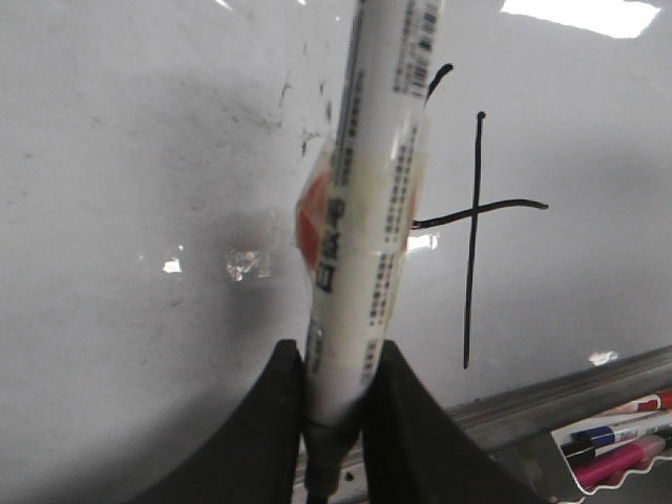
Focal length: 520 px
nearest pick (the spot at x=369, y=260, the spot at x=580, y=104):
the spot at x=369, y=260
distance to the spot at x=125, y=192 minus distance to the spot at x=342, y=118:
0.035 meters
farther from lens, the spot at x=308, y=221 or the spot at x=655, y=301:
the spot at x=655, y=301
